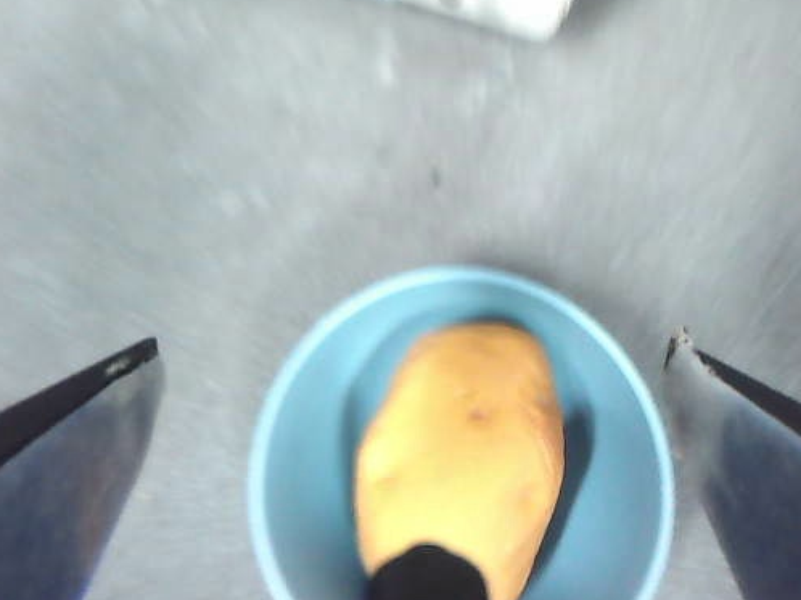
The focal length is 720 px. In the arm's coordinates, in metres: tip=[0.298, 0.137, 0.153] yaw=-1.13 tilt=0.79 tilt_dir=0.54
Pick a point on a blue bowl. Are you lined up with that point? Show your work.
Blue bowl: at (607, 541)
Going straight down, the gripper lands at: (441, 424)
Offset right in the image ≈ 0.049 m
Offset up in the image ≈ -0.031 m
Image right, in the arm's axes = (cos(yaw), sin(yaw)) = (cos(-1.13), sin(-1.13)) = (0.427, -0.904)
Image up, in the arm's axes = (-sin(yaw), cos(yaw)) = (0.904, 0.427)
Move = offset right × image right + offset up × image up = 0.049 × (0.427, -0.904) + (-0.031) × (0.904, 0.427) = (-0.007, -0.058) m
Goal = tip + move = (0.298, 0.137) + (-0.007, -0.058) = (0.291, 0.079) m
Distance to move = √((-0.007)² + (-0.058)²) = 0.058 m
Lined up (within 0.02 m)? 0.058 ≥ 0.02, so no
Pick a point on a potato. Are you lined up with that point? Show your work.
Potato: at (460, 449)
Going straight down, the gripper lands at: (441, 424)
Offset right in the image ≈ 0.006 m
Offset up in the image ≈ -0.007 m
Image right, in the arm's axes = (cos(yaw), sin(yaw)) = (cos(-1.13), sin(-1.13)) = (0.427, -0.904)
Image up, in the arm's axes = (-sin(yaw), cos(yaw)) = (0.904, 0.427)
Move = offset right × image right + offset up × image up = 0.006 × (0.427, -0.904) + (-0.007) × (0.904, 0.427) = (-0.004, -0.008) m
Goal = tip + move = (0.298, 0.137) + (-0.004, -0.008) = (0.294, 0.129) m
Distance to move = √((-0.004)² + (-0.008)²) = 0.009 m
Lined up (within 0.02 m)? 0.009 < 0.02, so yes
